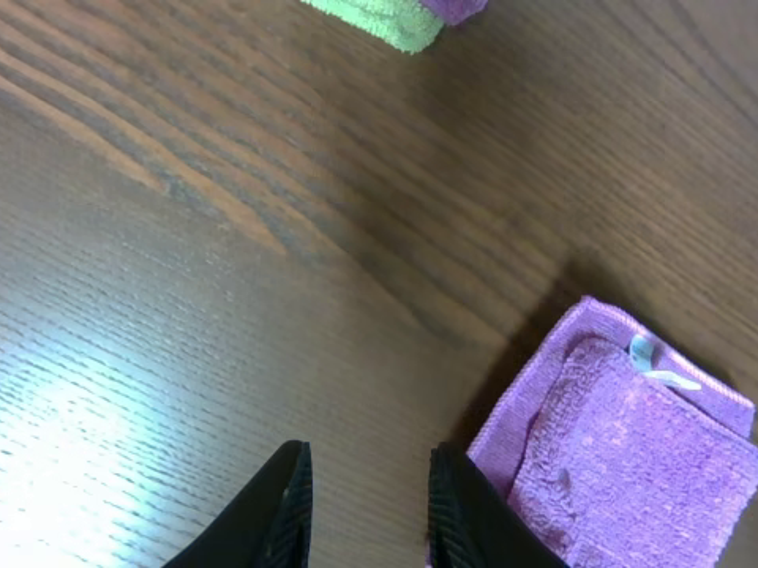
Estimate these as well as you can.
> What is the lateral distance, with direction, from the gripper tips to the purple cloth strip seen at 619,458 (centimeters)? Answer in JSON. Positive means right.
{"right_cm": 12.9}
> Project the fingertip-to-purple cloth strip seen at 619,458 vector onto the approach axis: how long is it (centimeters)? Answer in JSON.
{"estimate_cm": 12.2}
